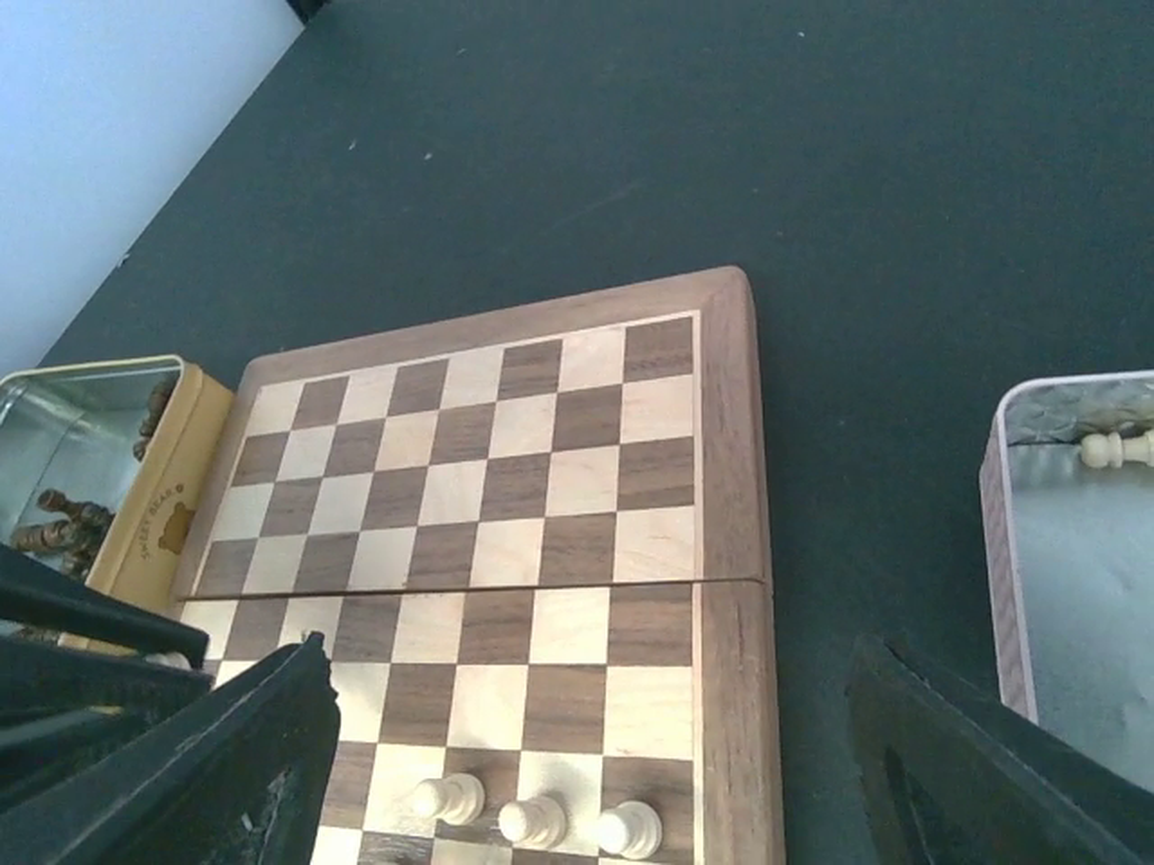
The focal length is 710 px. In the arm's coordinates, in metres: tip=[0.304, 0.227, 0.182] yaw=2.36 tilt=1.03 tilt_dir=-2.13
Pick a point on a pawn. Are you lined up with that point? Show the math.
Pawn: pixel (626, 828)
Going straight down, the gripper lands at: (755, 777)
Error right in the image: about -0.034 m
Error up in the image: about -0.014 m
Image right, in the arm's axes = (cos(yaw), sin(yaw)) = (cos(2.36), sin(2.36)) = (-0.710, 0.704)
Image up, in the arm's axes = (-sin(yaw), cos(yaw)) = (-0.704, -0.710)
Move = error right * image right + error up * image up = -0.034 * (-0.710, 0.704) + (-0.014) * (-0.704, -0.710) = (0.034, -0.014) m
New position = tip + move = (0.304, 0.227) + (0.034, -0.014) = (0.338, 0.213) m
Distance to move = sqrt(0.034^2 + (-0.014)^2) = 0.037 m
Lined up (within 0.02 m)? 0.037 >= 0.02, so no
